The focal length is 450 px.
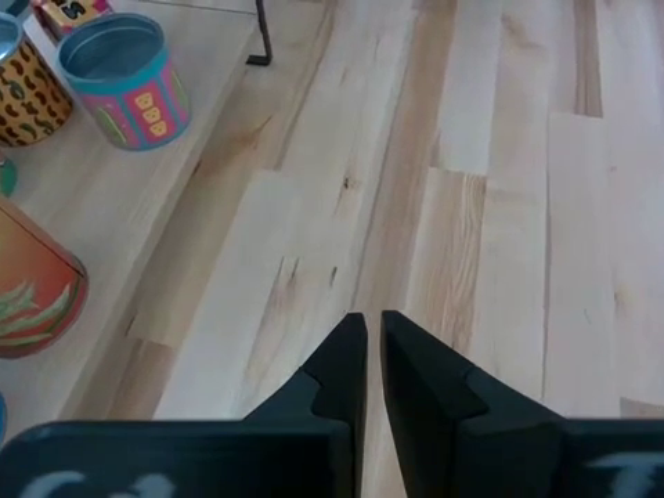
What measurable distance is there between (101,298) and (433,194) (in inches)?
9.07

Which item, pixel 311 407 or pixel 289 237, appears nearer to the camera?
pixel 311 407

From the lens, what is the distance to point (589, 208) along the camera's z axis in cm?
32.1

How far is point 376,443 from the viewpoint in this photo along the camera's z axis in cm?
25.0

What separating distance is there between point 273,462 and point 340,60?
417 millimetres

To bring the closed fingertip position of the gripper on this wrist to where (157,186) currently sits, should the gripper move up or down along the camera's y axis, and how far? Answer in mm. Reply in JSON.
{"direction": "up", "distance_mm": 61}

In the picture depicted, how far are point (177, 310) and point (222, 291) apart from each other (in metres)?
0.031

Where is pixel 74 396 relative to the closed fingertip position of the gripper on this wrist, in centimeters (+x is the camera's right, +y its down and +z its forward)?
(-14.2, 5.5, 11.8)

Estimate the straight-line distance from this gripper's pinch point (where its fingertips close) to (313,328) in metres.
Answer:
0.179

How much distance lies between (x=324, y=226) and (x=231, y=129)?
0.123 m

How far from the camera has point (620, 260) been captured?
0.984 ft

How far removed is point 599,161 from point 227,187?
285 mm

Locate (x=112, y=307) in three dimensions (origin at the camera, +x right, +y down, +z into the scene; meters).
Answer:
(-0.122, 0.033, 0.248)

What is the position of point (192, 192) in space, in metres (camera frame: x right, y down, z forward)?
(-0.105, -0.042, 0.339)

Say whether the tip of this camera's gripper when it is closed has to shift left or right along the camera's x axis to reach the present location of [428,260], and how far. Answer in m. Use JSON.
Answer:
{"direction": "right", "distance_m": 0.055}

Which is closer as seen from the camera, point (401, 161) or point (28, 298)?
point (28, 298)

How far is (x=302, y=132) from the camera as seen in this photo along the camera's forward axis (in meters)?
0.366

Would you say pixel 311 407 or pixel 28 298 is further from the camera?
pixel 28 298

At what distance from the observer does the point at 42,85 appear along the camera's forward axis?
0.291 m

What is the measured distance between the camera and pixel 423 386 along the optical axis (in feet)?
0.228

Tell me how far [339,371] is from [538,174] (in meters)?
0.316

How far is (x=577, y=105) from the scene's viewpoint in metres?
0.370

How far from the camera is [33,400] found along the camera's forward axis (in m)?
0.223

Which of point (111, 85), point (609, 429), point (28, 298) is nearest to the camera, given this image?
point (609, 429)

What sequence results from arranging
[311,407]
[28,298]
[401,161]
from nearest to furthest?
1. [311,407]
2. [28,298]
3. [401,161]

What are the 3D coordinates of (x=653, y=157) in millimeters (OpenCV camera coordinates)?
(246, -71, 341)

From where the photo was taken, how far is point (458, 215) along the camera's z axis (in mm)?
322
